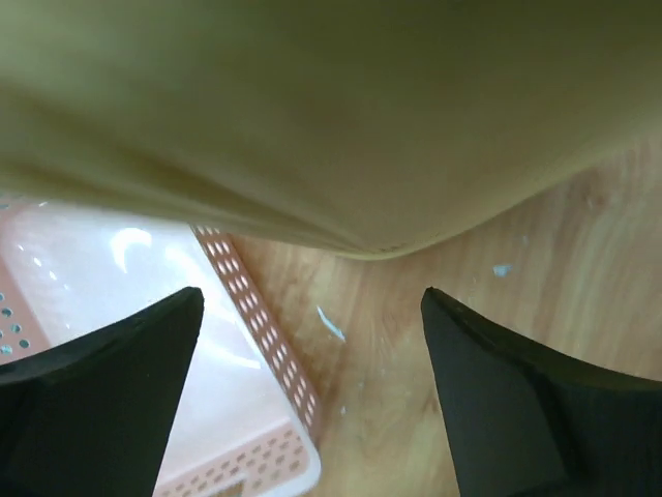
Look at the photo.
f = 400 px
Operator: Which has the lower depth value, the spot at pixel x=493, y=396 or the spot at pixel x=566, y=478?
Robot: the spot at pixel x=566, y=478
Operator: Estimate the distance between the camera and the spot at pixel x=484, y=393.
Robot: about 9 centimetres
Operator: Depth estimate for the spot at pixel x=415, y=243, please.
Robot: about 29 centimetres
